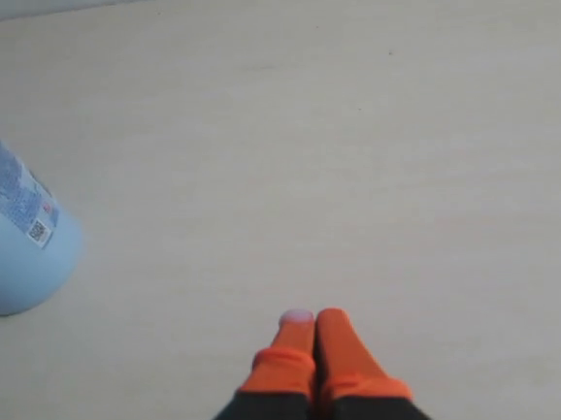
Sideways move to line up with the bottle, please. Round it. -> Left by 17cm.
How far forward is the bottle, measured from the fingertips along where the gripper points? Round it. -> 18cm.
